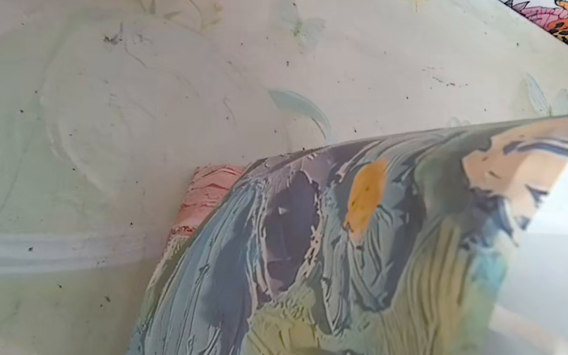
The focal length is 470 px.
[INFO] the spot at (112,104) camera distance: 31.3 cm
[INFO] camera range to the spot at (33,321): 28.1 cm
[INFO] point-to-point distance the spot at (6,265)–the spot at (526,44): 54.2 cm
